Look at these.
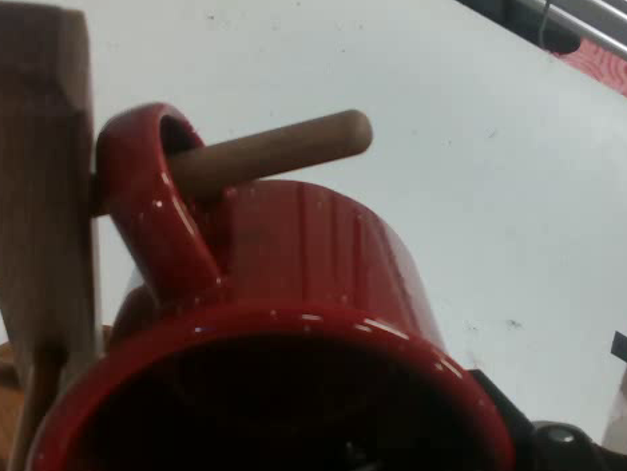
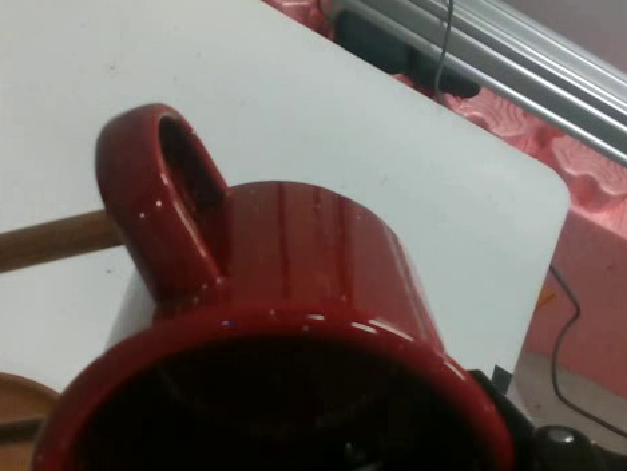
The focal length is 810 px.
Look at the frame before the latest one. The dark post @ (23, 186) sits 15 centimeters from the camera.
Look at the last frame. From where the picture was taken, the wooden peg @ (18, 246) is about 19 centimeters away.
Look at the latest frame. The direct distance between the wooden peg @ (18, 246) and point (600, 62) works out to 80 centimeters.
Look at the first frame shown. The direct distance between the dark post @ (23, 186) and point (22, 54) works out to 3 centimeters.
